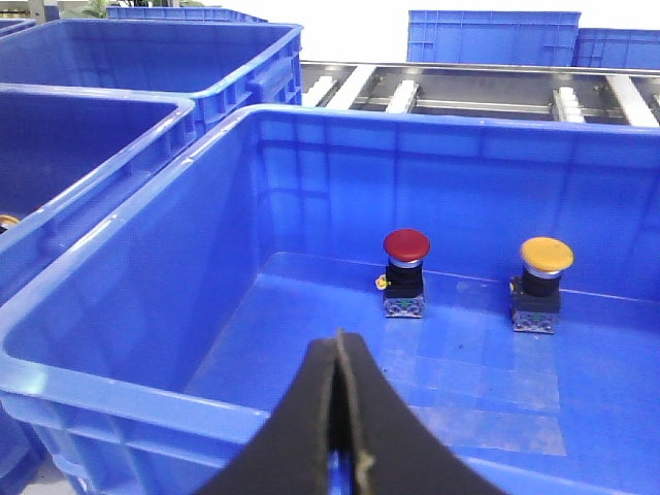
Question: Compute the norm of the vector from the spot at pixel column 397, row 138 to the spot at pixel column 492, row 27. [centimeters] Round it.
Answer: 80 cm

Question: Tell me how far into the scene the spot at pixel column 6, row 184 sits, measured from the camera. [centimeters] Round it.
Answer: 59 cm

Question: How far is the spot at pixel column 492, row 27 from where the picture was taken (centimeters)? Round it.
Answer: 107 cm

